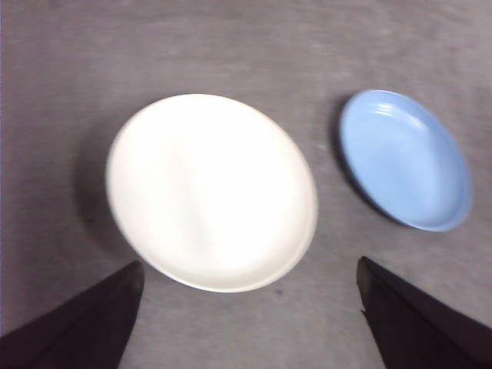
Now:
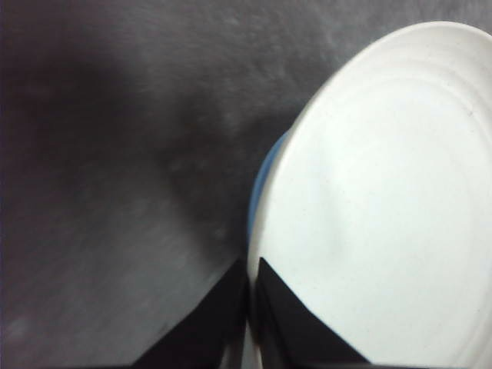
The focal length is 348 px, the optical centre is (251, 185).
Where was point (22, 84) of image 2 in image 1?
[226, 63]
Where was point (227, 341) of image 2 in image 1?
on the gripper
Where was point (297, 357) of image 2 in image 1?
on the gripper
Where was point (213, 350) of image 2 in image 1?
on the gripper
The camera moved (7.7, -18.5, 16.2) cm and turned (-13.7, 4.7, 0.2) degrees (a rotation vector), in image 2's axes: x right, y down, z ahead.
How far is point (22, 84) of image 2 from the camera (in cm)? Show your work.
In image 1: (226, 63)
Lens distortion: small
Corrected for the turn = (226, 63) rotated by (13.7, -4.7, -0.2) degrees = (191, -43)
Disparity in x = 191 - 22 = 169 px
Pixels from centre = 191 - 251 = -60 px
Depth = (focal length * move right - pixels from centre * move ahead) / disparity = (348 * 7.7 - (-60) * 16.2) / 169 = (2679.6 - (-972)) / 169 = 3651.6 / 169 = 21.6 cm
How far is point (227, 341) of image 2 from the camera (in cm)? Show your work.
In image 1: it moves with the camera, so can't triangulate
Depth: about 8.2 cm
